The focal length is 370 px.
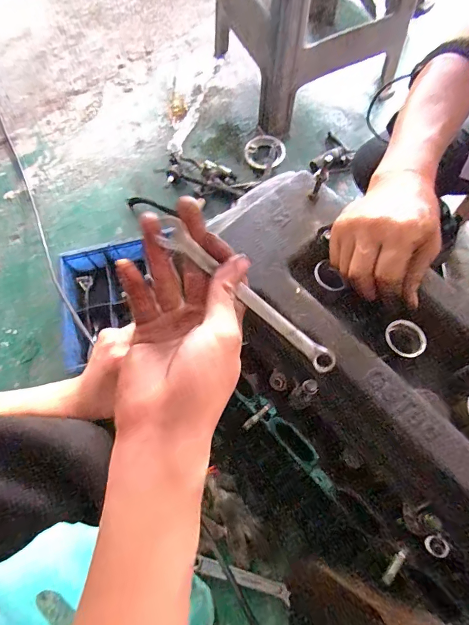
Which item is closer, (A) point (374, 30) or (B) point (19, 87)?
(A) point (374, 30)

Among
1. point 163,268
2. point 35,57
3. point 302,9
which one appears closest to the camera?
point 163,268

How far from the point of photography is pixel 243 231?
369 millimetres

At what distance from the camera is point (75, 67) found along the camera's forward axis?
4.374ft

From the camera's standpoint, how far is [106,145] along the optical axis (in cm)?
119.2

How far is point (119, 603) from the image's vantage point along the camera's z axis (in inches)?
7.41

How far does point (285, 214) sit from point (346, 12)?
1504 mm

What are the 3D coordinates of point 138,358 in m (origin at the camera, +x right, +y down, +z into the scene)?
(-0.062, 0.030, 0.243)

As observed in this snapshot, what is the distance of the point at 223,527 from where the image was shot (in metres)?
0.81

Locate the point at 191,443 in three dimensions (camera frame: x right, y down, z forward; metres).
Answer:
(-0.025, 0.074, 0.211)

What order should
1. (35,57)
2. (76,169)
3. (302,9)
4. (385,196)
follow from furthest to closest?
(35,57), (76,169), (302,9), (385,196)

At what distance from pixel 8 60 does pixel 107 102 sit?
38.5 cm

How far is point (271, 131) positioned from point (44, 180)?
715 mm

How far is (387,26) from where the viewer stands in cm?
102.7

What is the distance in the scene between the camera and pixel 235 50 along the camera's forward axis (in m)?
1.27

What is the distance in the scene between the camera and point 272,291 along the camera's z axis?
34.6 cm

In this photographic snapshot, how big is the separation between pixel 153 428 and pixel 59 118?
4.415 feet

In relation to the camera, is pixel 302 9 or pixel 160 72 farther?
pixel 160 72

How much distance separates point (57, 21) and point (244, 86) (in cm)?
80.4

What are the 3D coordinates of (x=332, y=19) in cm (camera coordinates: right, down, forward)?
(36.7, -110.3, 140.1)

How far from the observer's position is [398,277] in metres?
0.31

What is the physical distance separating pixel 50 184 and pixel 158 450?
1.17 m

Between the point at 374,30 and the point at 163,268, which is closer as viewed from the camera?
the point at 163,268
